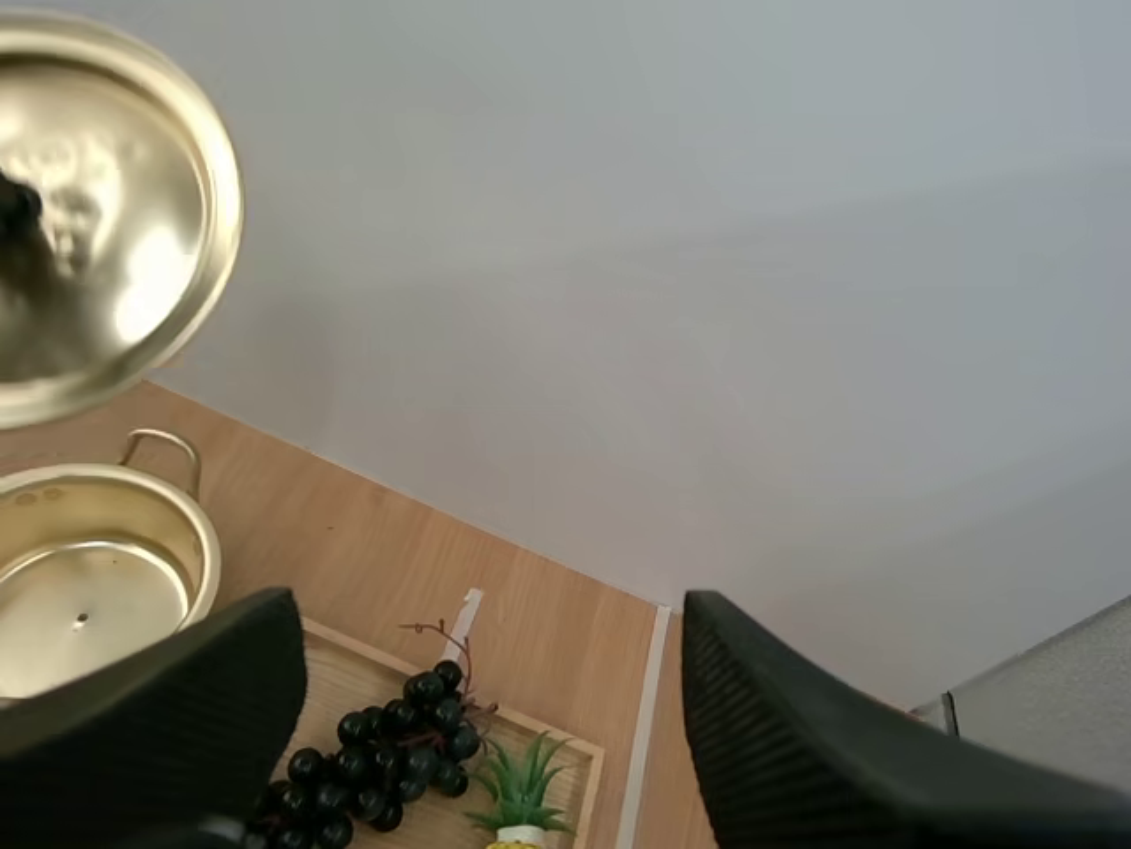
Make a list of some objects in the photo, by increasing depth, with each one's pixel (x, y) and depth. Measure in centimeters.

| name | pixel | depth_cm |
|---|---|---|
| gold pot lid | [121, 188] | 26.8 |
| gold metal pot | [99, 565] | 43.6 |
| black grape bunch | [421, 740] | 44.0 |
| wooden tray | [347, 674] | 48.3 |

